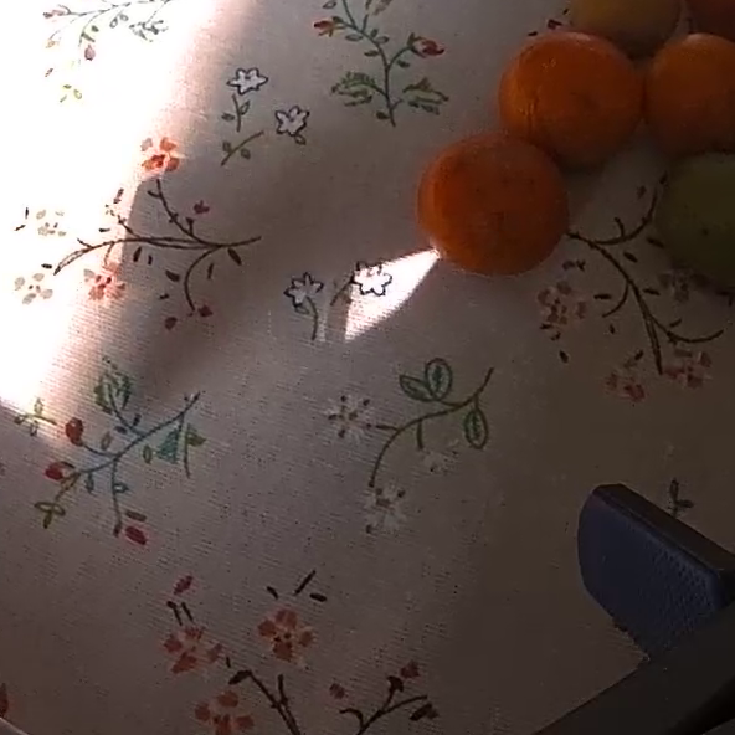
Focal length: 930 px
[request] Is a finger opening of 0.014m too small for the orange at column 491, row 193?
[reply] Yep.
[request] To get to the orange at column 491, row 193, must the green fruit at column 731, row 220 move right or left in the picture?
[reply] Left.
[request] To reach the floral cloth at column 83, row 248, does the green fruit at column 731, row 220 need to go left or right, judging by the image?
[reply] Left.
